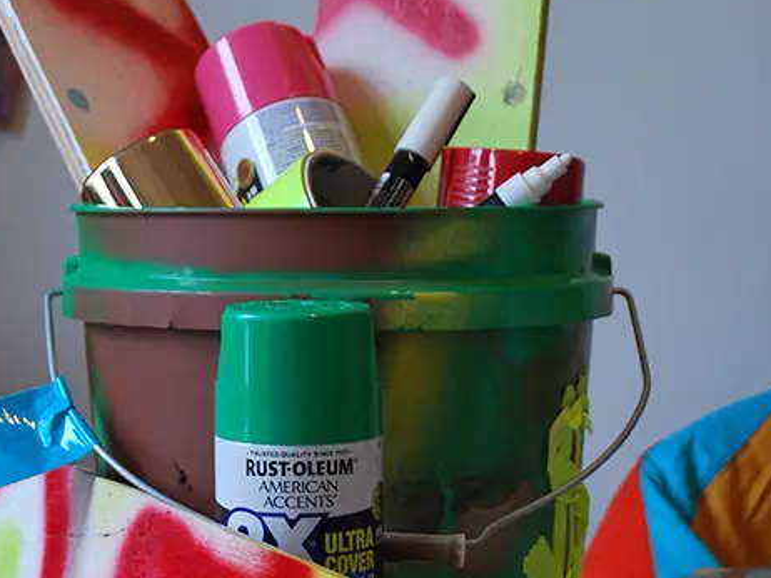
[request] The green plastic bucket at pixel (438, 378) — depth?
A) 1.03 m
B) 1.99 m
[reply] A
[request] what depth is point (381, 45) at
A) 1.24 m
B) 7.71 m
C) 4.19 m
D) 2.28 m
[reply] A
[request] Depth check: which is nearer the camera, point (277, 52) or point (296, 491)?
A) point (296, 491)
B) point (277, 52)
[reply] A
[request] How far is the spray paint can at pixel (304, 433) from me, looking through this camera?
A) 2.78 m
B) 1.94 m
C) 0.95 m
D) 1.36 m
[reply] C
